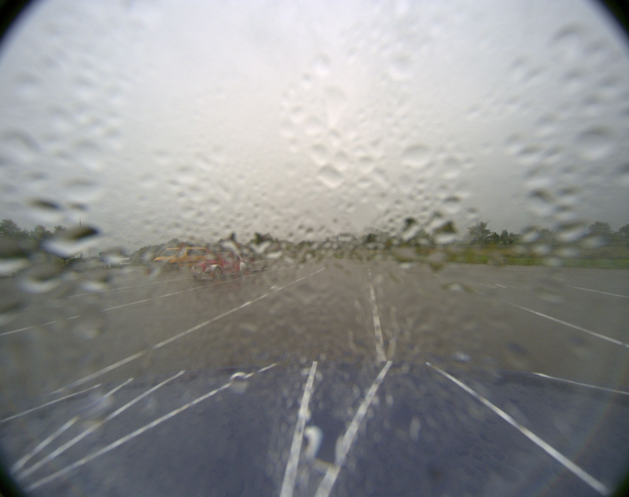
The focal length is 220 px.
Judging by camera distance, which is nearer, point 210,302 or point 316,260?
point 210,302

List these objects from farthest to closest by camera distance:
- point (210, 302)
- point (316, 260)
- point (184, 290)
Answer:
point (316, 260), point (184, 290), point (210, 302)

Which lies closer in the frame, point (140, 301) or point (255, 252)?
point (140, 301)

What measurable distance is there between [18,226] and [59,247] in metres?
5.81

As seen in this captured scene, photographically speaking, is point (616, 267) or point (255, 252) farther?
point (255, 252)

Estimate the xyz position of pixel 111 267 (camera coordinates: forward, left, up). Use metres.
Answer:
(63.25, 58.63, -4.83)

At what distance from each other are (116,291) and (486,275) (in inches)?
721

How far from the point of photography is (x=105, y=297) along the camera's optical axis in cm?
852

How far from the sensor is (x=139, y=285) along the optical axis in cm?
1121

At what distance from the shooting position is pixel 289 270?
691 inches

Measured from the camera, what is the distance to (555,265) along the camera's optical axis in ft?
44.2

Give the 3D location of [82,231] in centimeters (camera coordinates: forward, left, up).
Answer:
(3625, 3822, 311)

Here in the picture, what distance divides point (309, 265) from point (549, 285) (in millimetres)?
17402

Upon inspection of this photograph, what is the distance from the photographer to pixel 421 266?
1729 centimetres

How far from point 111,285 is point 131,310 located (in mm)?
8095

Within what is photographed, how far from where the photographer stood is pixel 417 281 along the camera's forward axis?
35.5 feet

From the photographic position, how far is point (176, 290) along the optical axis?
960 cm

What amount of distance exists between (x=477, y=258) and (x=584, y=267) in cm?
619

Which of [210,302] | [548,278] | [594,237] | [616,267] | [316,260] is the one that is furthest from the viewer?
[594,237]

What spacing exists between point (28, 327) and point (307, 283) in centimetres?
850

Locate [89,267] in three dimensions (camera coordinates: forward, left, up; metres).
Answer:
(36.17, 37.04, -2.63)

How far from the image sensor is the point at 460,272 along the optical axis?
13.3 meters

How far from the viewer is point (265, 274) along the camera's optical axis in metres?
15.3
